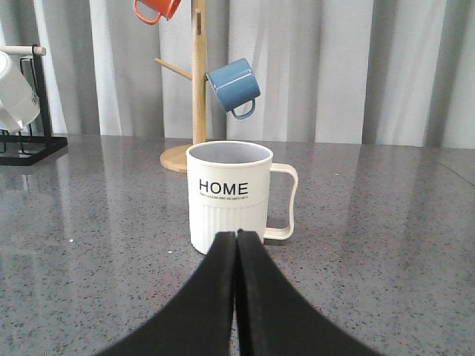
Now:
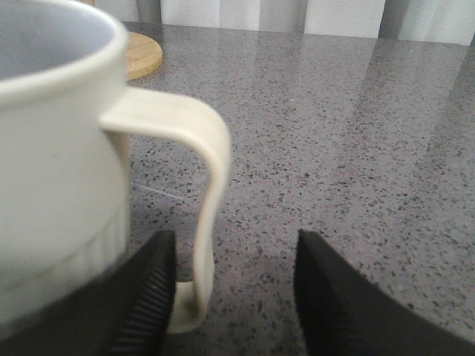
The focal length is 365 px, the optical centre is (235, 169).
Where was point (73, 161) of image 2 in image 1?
[268, 178]
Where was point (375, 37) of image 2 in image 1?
[360, 143]
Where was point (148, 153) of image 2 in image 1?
hidden
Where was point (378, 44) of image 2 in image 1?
[362, 147]
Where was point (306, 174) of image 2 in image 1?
[323, 206]
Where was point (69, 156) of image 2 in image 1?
[268, 176]
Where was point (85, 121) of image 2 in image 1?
[271, 169]
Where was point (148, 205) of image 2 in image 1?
hidden
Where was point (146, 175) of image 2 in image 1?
hidden
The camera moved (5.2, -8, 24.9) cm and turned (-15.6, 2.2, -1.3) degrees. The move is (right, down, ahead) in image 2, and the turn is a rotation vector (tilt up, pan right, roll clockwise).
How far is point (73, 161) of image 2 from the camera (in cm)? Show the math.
Match in image 1: (268, 178)
Lens distortion: small
With the camera's turn undone = (268, 178) rotated by (15.6, -2.2, 1.3) degrees = (256, 77)
Parallax in x = 256 - 73 = 183 px
Pixels from centre = 256 - 235 = 21 px
Depth = (focal length × move right - pixels from centre × move ahead) / parallax = (365 × 5.2 - 21 × 24.9) / 183 = (1898 - 522.9) / 183 = 1375.1 / 183 = 7.5 cm
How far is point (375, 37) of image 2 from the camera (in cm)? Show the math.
Match in image 1: (360, 143)
Lens distortion: small
With the camera's turn undone = (360, 143) rotated by (15.6, -2.2, 1.3) degrees = (353, 42)
Parallax in x = 353 - 375 = -22 px
Pixels from centre = 353 - 235 = 118 px
Depth = (focal length × move right - pixels from centre × move ahead) / parallax = (365 × 5.2 - 118 × 24.9) / (-22) = (1898 - 2938.2) / (-22) = -1040.2 / (-22) = 47.3 cm
